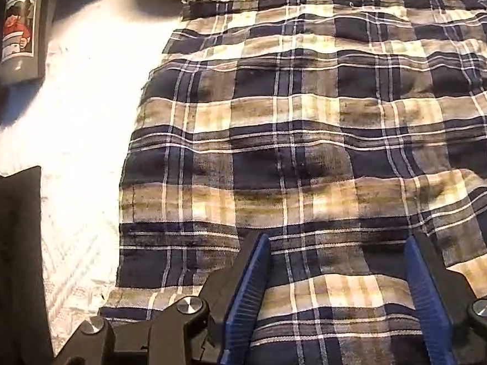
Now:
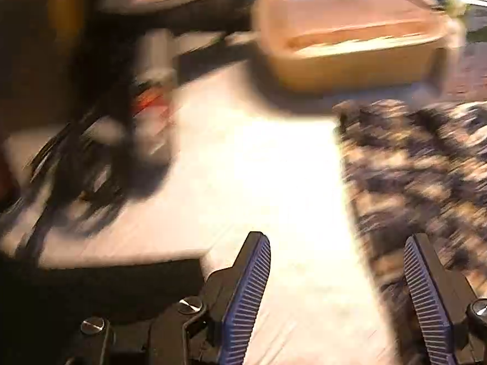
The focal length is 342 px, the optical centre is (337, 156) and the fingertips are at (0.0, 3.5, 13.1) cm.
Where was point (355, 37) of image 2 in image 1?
out of view
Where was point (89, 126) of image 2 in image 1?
out of view
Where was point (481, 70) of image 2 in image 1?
out of view
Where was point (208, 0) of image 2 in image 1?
out of view
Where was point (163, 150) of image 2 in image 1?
[22, 70]
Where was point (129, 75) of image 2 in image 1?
[4, 8]
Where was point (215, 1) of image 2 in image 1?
out of view
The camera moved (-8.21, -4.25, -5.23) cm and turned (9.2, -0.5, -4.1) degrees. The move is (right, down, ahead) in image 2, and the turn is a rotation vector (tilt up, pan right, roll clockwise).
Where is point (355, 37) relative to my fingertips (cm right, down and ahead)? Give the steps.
In image 1: out of view, so can't triangulate
Depth ≈ 27.0 cm
Right of the camera ≈ 1.4 cm
Down from the camera ≈ -9.8 cm
From the fingertips = (right, down, depth) - fingertips = (1.4, -9.8, 27.0) - (0.0, 3.5, 13.1) = (1.4, -13.3, 13.9) cm
Between the fingers? no
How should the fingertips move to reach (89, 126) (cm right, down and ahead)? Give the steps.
In image 1: out of view, so can't triangulate
Depth ≈ 19.8 cm
Right of the camera ≈ -17.9 cm
Down from the camera ≈ -2.1 cm
From the fingertips = (right, down, depth) - fingertips = (-17.9, -2.1, 19.8) - (0.0, 3.5, 13.1) = (-17.9, -5.6, 6.7) cm
Between the fingers? no
